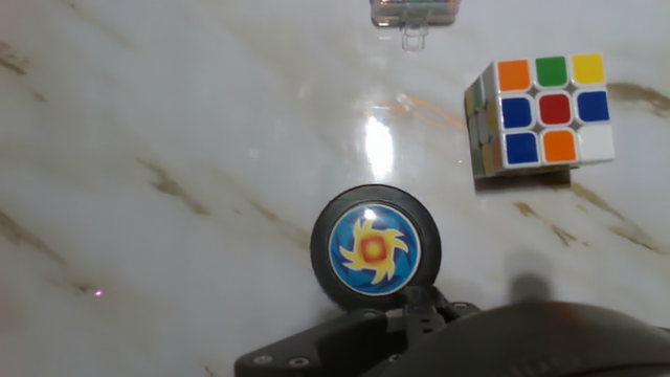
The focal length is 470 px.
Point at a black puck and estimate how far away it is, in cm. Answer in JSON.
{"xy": [375, 246], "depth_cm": 25.8}
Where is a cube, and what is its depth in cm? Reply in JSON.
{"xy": [536, 98], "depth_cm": 23.4}
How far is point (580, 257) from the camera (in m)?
0.28
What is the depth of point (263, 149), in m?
0.29
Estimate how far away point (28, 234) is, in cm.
29.7
